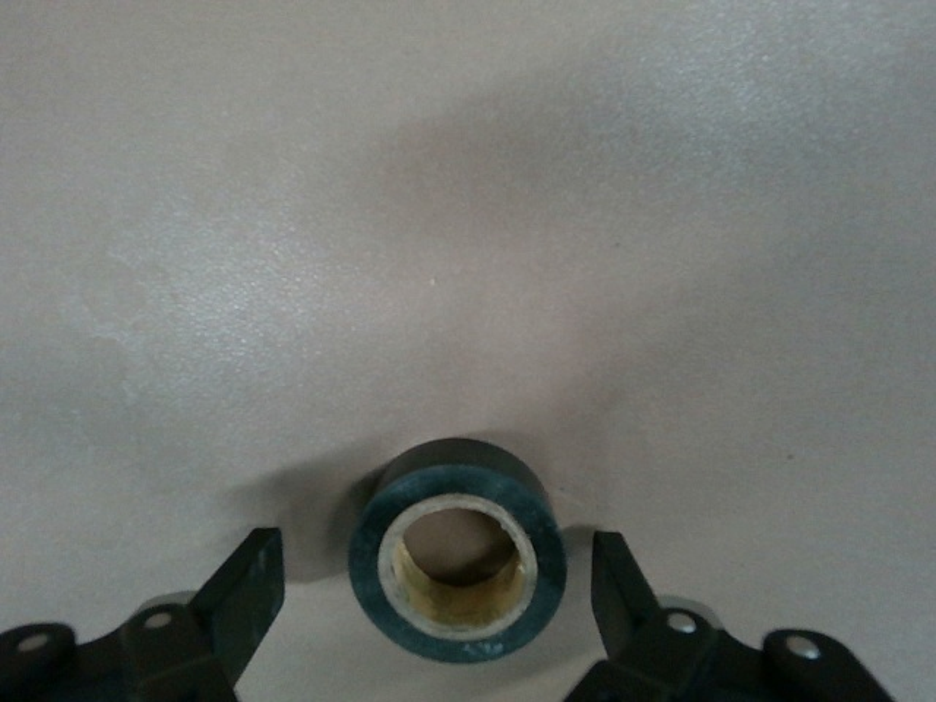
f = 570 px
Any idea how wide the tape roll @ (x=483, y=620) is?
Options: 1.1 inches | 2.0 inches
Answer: 2.0 inches
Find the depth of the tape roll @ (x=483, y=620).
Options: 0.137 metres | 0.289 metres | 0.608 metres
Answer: 0.137 metres
